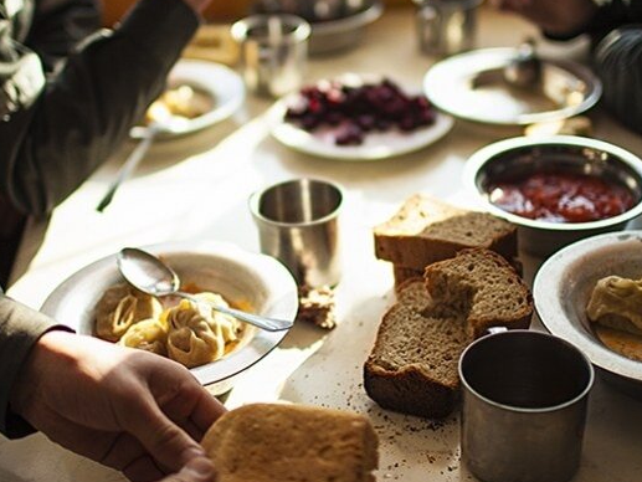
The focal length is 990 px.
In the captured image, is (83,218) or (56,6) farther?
(56,6)

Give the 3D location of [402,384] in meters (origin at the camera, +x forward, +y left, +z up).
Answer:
(1.10, -0.09, -0.16)

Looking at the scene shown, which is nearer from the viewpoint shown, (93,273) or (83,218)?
(93,273)

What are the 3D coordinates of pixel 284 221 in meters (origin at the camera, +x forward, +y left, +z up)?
(1.46, 0.05, 0.03)

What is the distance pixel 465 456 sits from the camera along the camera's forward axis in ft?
3.38

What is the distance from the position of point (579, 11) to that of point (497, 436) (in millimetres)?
1150

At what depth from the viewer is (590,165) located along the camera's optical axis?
151 centimetres

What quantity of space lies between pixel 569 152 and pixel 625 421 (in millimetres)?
548

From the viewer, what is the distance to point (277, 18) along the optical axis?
2037mm

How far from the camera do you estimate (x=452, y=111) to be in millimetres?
1734

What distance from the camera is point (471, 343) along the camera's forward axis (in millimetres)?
1091

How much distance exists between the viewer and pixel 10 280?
1.43m

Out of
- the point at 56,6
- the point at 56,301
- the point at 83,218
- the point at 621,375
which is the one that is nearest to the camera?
the point at 621,375

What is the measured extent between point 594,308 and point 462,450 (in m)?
0.25

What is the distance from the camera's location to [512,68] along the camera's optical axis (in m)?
1.91

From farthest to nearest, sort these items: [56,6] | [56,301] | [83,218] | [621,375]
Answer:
[56,6], [83,218], [56,301], [621,375]

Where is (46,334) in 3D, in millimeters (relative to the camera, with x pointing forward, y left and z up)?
(1044, 290, -99)

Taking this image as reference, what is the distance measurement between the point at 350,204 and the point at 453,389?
53 centimetres

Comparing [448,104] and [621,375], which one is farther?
[448,104]

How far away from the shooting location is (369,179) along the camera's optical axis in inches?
64.5

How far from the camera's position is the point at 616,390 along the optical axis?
1130 millimetres

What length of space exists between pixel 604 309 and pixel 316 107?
782 millimetres

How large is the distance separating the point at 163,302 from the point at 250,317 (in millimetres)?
150
